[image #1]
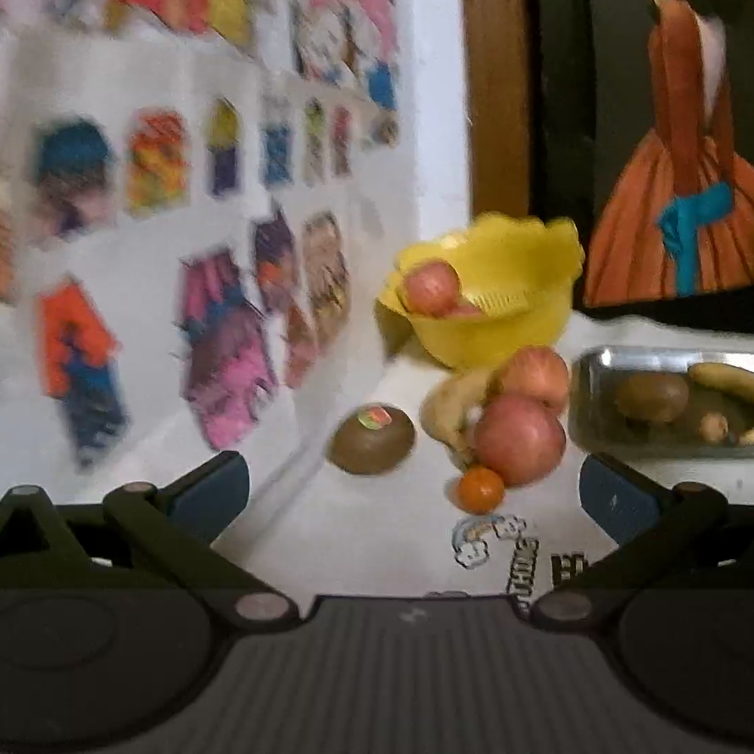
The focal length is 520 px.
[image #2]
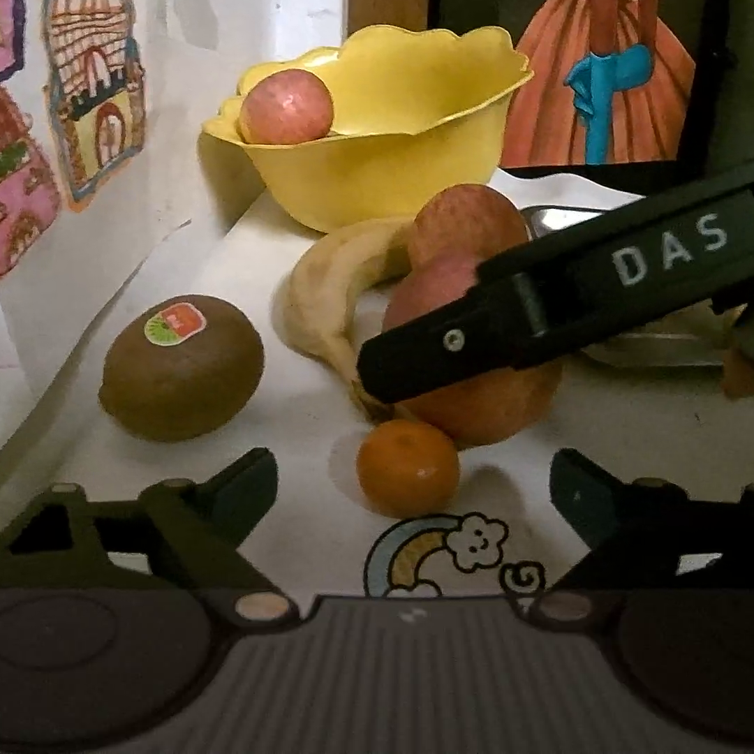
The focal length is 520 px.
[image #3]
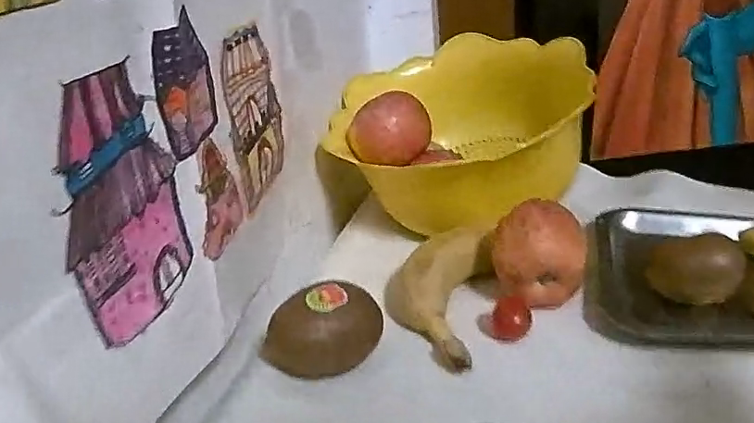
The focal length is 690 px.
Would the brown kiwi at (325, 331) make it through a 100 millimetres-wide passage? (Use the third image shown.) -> Yes.
